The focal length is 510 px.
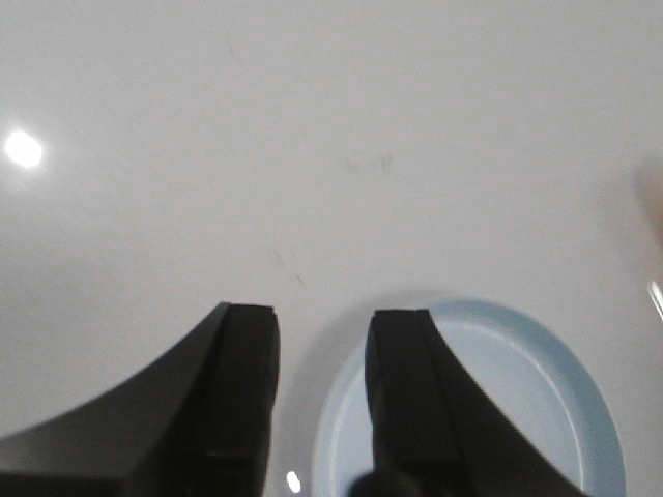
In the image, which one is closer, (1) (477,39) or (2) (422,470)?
(2) (422,470)

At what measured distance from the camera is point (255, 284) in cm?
29.0

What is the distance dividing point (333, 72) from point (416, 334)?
25.9 cm

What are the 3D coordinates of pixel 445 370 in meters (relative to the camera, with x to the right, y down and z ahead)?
(0.020, 0.026, 0.091)

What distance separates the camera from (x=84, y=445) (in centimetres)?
6.3

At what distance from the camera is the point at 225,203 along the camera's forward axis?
0.296 meters

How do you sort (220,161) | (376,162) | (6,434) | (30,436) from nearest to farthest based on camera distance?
(30,436)
(6,434)
(220,161)
(376,162)

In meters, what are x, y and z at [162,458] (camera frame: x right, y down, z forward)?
(-0.022, 0.030, 0.065)

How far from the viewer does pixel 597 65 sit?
38.3cm

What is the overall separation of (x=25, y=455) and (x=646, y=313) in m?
0.381

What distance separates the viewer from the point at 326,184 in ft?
1.027

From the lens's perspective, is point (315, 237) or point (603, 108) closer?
point (315, 237)

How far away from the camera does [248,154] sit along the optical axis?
1.004ft

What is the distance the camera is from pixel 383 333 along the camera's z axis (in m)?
0.102

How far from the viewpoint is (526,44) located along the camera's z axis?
14.61 inches

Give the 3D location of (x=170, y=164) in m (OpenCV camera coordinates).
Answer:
(-0.093, -0.035, 0.294)

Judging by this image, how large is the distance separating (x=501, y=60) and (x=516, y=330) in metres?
0.188

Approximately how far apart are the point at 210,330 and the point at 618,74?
0.397 meters

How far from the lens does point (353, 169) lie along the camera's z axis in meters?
0.319

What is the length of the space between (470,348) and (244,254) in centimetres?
14.8

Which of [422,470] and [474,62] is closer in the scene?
[422,470]

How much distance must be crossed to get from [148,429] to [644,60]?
0.449 m

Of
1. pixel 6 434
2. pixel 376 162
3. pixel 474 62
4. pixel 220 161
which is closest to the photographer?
pixel 6 434
